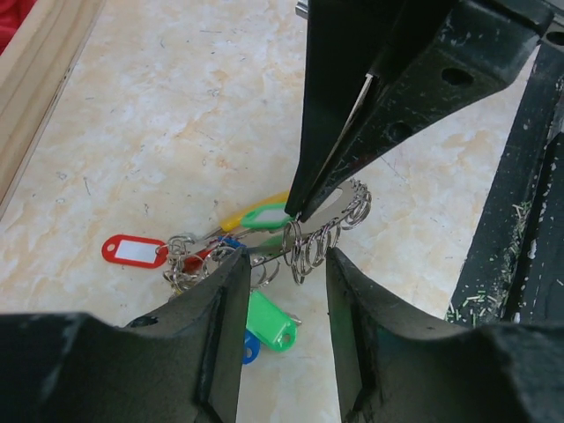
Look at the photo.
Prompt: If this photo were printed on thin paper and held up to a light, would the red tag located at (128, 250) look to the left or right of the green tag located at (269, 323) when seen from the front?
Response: Left.

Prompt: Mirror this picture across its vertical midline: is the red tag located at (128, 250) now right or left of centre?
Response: Right.

